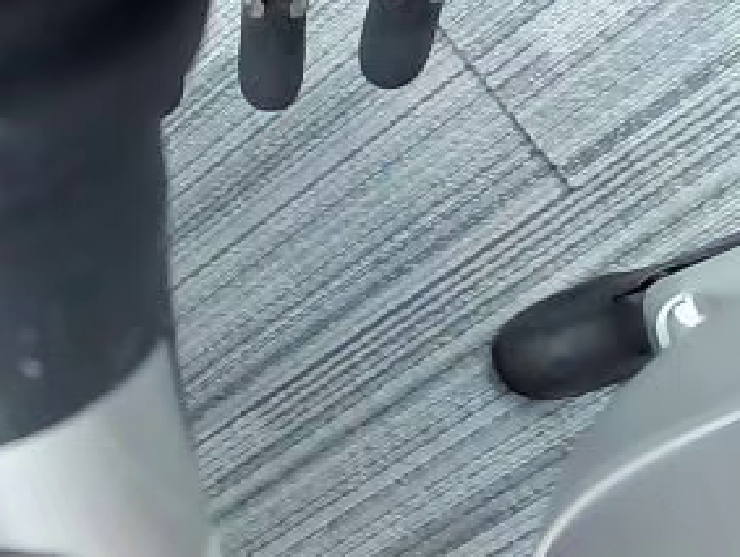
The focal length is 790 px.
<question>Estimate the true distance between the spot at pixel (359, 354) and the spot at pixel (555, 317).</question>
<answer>Around 132 millimeters</answer>
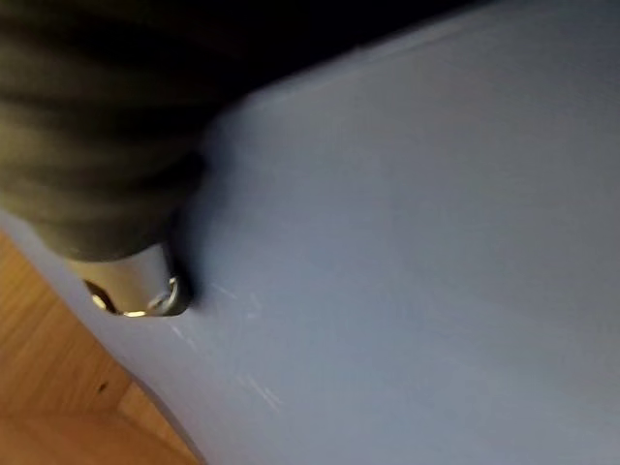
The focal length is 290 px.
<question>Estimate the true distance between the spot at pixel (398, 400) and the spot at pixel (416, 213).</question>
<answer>Around 51 millimeters</answer>
